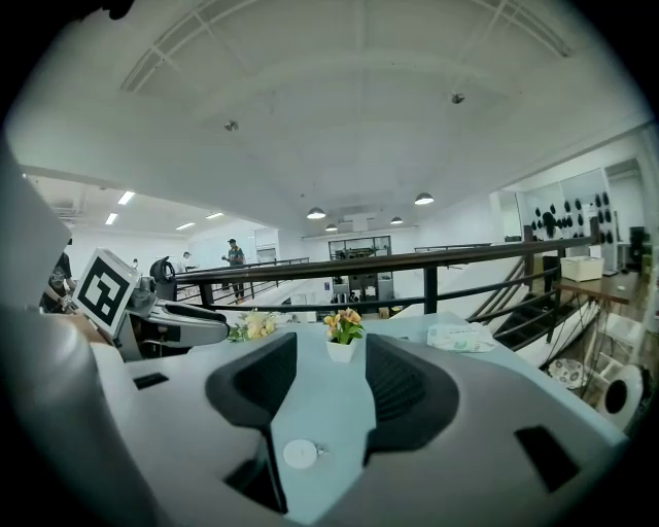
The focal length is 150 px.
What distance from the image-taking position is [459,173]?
2860mm

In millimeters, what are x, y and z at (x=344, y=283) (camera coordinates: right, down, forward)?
(674, 1125, 7443)

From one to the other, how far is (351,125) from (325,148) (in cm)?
80.2

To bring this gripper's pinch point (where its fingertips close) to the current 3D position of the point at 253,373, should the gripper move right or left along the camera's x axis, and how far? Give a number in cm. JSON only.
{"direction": "left", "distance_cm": 2.6}

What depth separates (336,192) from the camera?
487.8 cm

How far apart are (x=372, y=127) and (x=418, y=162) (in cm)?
176.6

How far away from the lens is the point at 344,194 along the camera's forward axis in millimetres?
4959

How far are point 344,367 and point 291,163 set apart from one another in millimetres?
4044

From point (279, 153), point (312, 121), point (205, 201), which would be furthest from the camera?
point (279, 153)

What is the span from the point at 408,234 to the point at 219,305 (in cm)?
695.7

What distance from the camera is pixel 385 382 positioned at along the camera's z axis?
0.070m

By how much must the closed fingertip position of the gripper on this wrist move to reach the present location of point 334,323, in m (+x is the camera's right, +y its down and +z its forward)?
(0.017, 0.114, 0.285)

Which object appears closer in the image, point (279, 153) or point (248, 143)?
point (248, 143)

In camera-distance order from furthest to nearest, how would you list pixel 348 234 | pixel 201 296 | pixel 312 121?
1. pixel 348 234
2. pixel 312 121
3. pixel 201 296

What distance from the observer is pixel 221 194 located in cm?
283.4

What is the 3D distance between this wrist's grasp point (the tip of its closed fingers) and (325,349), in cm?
41.1

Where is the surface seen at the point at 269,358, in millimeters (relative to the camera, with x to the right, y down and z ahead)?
(-30, 49, 67)

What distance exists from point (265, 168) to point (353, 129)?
219.4 cm

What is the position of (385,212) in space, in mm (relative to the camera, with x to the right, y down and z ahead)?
(2154, -1871, 5757)

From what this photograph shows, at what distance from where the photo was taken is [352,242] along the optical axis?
6742mm

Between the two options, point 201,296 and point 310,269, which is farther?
point 201,296

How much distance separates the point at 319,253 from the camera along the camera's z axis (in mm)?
6835

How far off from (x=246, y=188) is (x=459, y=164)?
5154 mm

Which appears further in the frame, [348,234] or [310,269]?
[348,234]

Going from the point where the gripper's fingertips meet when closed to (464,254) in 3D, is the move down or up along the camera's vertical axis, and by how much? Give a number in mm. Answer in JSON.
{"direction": "up", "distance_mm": 81}

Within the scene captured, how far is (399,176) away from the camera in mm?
4041

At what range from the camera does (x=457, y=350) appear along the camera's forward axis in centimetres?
31.2
